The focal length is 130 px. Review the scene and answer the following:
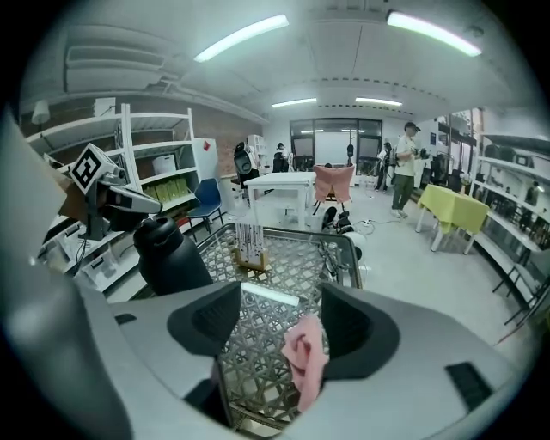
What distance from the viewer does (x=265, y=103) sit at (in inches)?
122.84

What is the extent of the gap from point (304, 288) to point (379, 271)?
1215mm

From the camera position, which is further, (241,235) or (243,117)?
(243,117)

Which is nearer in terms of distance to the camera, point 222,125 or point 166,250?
point 166,250

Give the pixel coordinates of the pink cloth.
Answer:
(304, 357)

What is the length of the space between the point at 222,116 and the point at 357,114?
4392 mm

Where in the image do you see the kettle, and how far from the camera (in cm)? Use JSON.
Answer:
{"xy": [168, 253], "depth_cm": 18.9}

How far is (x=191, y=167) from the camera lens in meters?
1.856

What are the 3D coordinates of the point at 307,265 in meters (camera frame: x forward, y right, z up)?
(0.393, 0.093, -0.143)

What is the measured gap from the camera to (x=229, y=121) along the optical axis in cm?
295.3

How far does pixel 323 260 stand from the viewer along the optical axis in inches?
15.85

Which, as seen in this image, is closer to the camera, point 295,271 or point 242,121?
point 295,271

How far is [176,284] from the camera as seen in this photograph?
19.7cm

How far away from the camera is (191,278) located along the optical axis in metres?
0.224

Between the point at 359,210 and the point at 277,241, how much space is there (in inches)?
93.30

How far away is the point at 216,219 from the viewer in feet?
7.940

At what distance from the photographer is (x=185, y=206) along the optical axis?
2.143m

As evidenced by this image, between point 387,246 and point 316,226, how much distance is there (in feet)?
3.281

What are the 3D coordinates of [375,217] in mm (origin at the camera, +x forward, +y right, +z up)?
(1974, 1713, 54)
